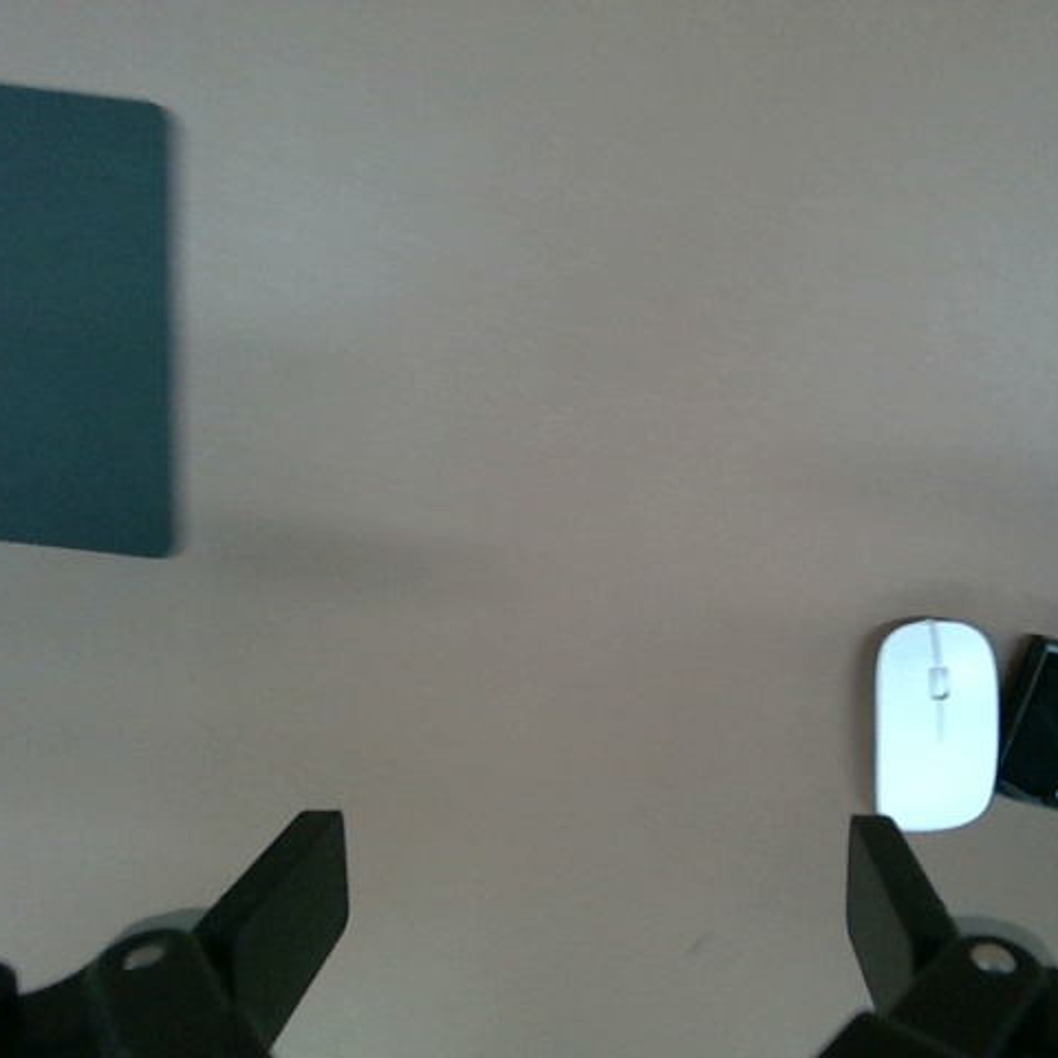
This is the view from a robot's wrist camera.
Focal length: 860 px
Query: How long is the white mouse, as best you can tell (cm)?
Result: I'd say 10.9 centimetres.
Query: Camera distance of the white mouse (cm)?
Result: Around 41.0 centimetres.
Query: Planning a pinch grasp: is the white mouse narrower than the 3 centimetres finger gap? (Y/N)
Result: N
